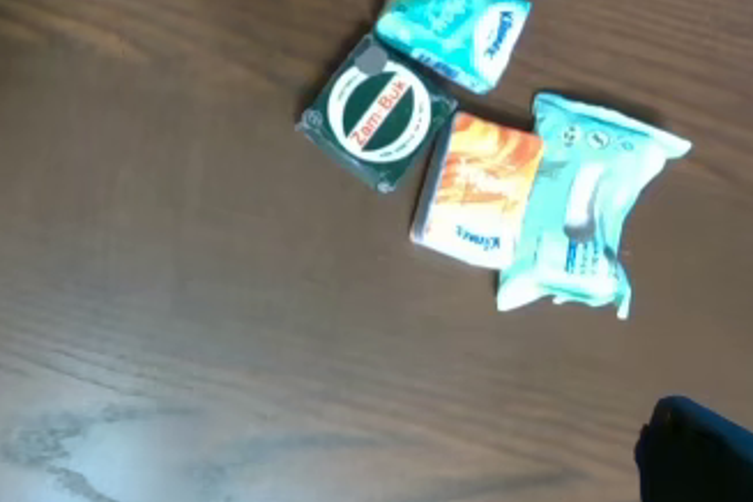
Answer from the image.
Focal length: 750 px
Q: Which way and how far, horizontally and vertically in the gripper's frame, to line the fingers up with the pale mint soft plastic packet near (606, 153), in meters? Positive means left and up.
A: (-0.179, -0.092)
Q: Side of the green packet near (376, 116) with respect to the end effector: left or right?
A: right
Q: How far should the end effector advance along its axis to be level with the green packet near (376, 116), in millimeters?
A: 306
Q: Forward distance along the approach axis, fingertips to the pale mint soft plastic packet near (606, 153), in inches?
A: 11.6
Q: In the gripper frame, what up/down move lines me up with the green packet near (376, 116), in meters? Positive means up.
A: -0.075
